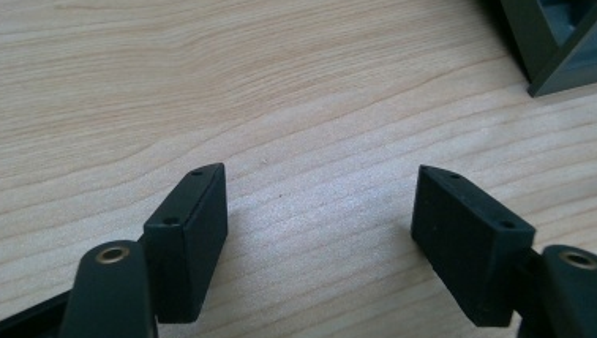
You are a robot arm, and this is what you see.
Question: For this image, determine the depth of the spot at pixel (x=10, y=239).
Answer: Roughly 10.4 cm.

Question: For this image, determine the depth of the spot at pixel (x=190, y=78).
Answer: Roughly 14.0 cm.

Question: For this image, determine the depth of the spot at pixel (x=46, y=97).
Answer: Roughly 13.2 cm.

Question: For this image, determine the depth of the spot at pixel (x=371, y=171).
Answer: Roughly 12.1 cm.

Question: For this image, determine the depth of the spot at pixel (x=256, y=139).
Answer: Roughly 12.6 cm.

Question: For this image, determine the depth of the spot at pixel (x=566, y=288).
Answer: Roughly 5.4 cm.

